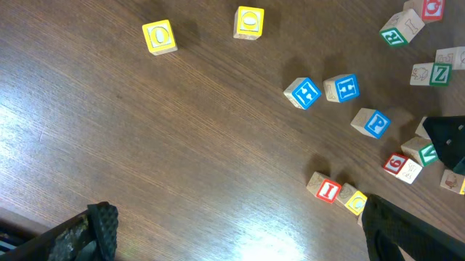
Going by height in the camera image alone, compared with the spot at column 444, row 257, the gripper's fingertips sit higher.
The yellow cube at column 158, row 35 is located 9.2 inches from the end effector's fingertips.
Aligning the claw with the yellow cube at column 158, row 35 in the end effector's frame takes 3.2 inches to the left and 2.1 inches up.
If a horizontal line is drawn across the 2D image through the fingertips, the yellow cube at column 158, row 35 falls above it.
